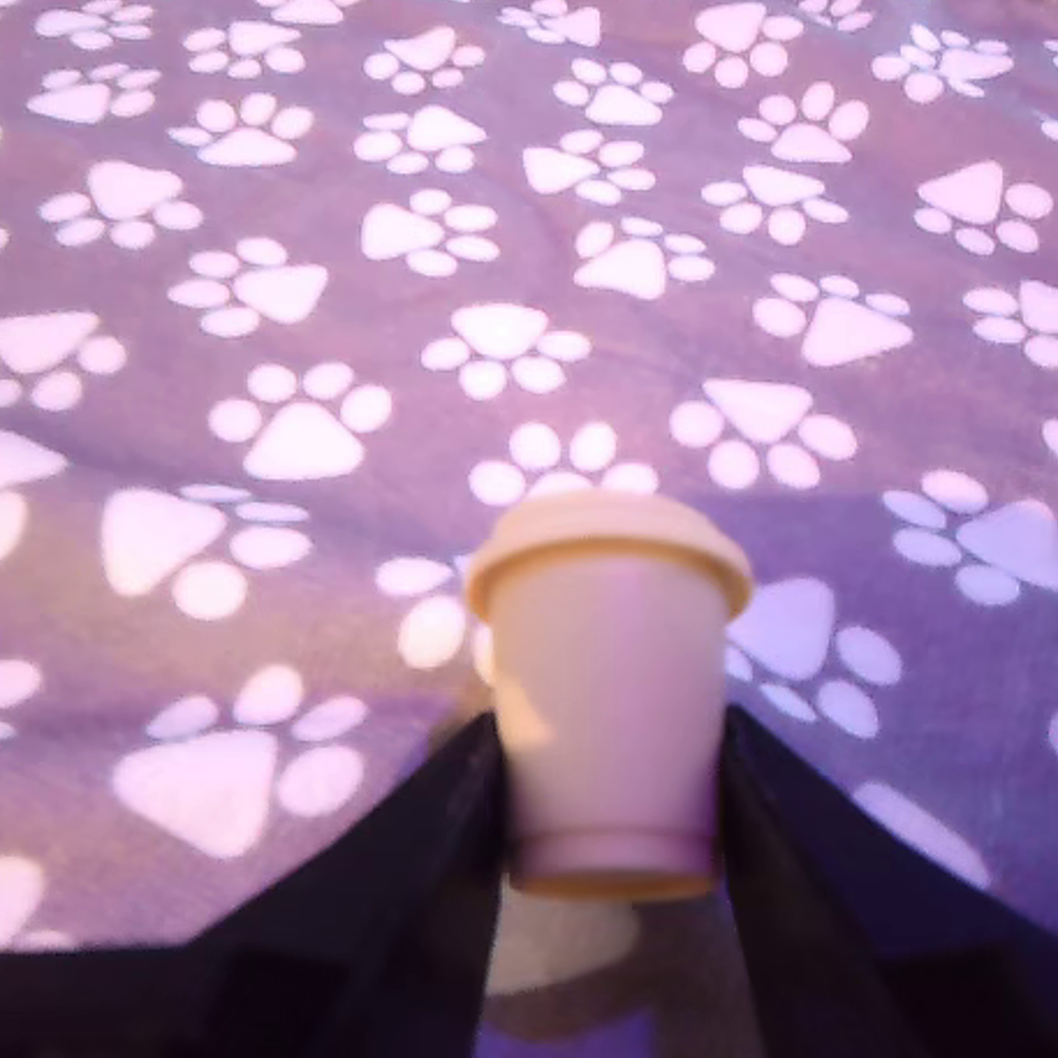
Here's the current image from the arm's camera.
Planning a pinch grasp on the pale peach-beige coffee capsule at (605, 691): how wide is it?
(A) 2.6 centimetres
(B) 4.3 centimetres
(A) 2.6 centimetres
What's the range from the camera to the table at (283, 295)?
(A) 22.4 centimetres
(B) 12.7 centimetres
(A) 22.4 centimetres
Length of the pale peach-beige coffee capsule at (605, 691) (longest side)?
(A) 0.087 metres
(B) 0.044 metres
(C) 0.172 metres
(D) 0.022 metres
(B) 0.044 metres
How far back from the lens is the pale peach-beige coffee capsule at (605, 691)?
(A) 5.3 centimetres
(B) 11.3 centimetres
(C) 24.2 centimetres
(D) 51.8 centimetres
(B) 11.3 centimetres
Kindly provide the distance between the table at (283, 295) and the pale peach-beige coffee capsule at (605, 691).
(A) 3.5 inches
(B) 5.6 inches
(B) 5.6 inches
